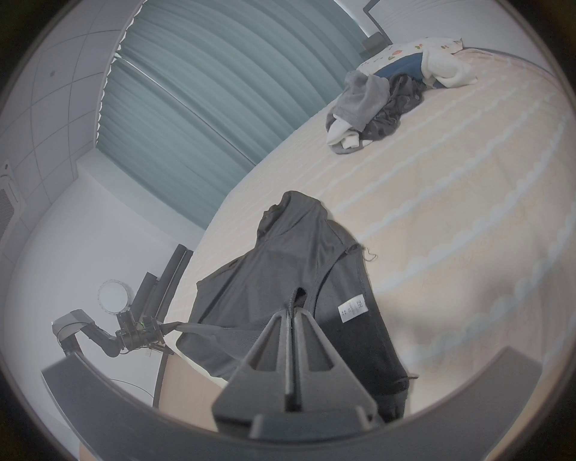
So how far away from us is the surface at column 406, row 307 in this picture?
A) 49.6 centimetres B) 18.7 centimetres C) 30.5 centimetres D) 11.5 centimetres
D
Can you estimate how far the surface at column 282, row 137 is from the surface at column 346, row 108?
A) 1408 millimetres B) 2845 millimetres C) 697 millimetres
A
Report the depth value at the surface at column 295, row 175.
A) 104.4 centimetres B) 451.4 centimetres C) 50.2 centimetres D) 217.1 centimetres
C
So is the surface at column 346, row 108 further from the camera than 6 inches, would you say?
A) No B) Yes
B
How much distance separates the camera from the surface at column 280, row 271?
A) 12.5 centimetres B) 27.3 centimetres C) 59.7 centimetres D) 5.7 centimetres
B
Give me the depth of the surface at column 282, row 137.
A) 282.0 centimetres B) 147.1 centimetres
B
